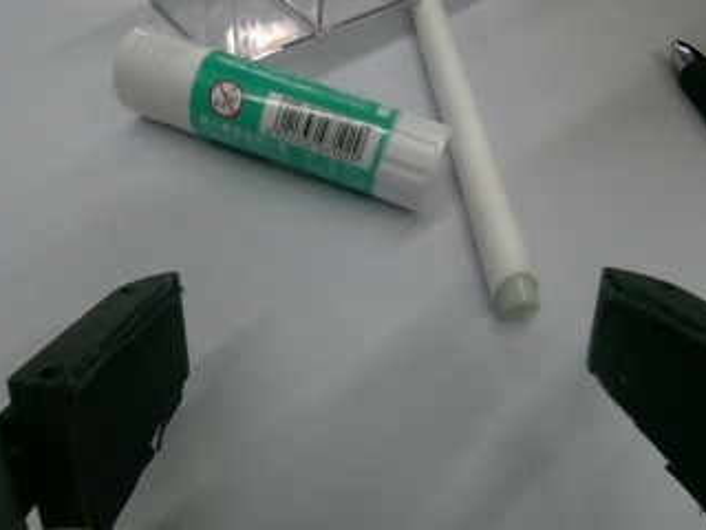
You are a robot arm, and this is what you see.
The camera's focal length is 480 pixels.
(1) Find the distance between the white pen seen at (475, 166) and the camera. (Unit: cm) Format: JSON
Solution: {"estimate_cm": 14.6}
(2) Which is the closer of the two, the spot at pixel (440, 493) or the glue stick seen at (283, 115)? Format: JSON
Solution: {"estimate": "spot at pixel (440, 493)"}
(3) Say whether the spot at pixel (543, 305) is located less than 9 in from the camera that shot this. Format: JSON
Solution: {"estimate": true}
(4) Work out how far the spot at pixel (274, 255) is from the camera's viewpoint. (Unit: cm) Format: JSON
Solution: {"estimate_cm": 13.0}
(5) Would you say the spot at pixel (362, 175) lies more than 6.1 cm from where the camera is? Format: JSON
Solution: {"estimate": true}
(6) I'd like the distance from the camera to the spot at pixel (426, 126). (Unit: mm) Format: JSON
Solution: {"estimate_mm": 130}
